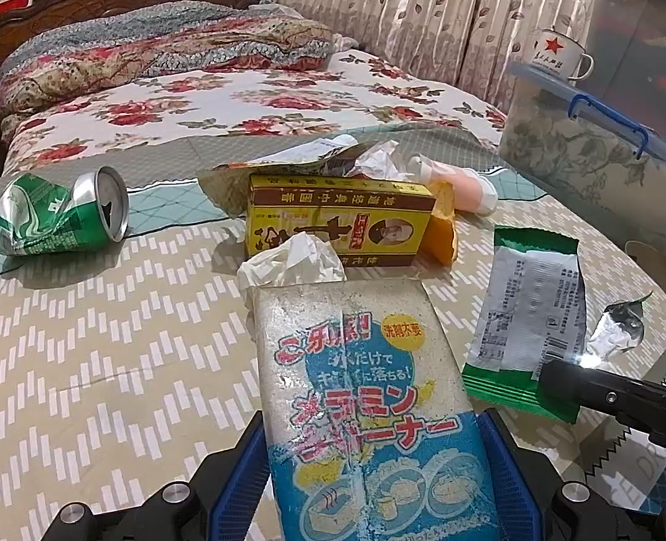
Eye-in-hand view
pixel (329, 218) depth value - 238 millimetres.
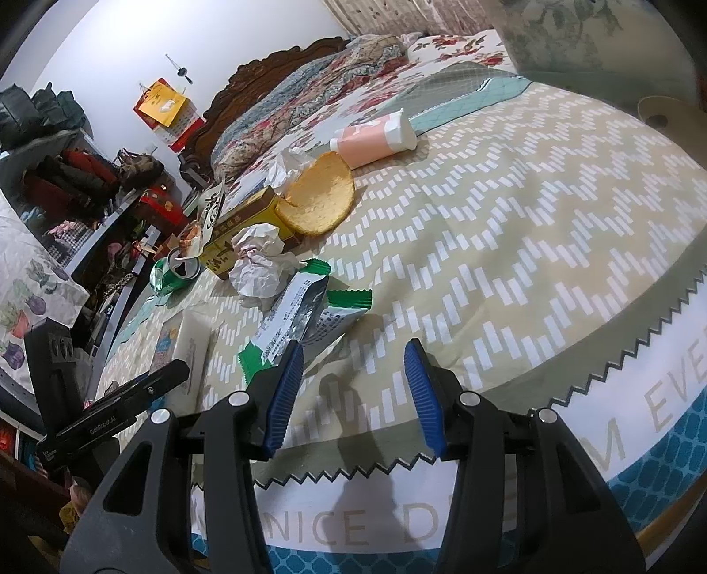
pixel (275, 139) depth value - 1208 millimetres.
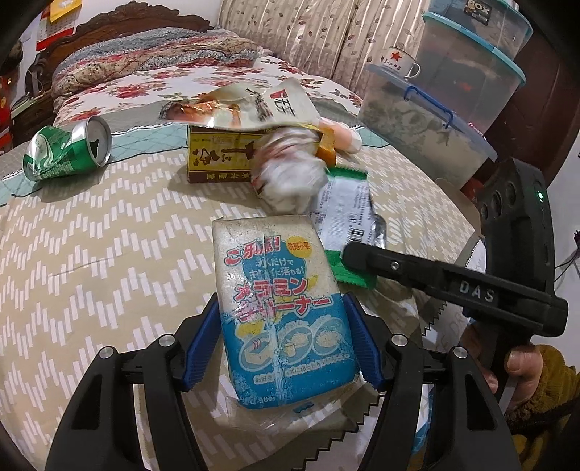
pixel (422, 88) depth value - 450 millimetres.
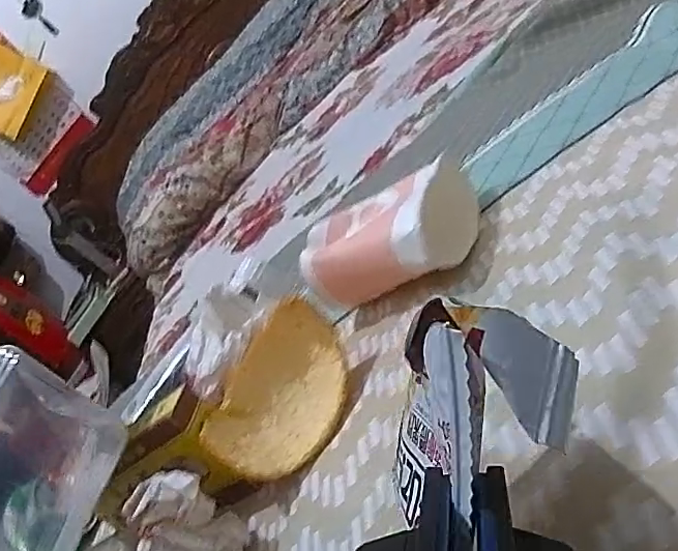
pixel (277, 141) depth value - 1488 millimetres.
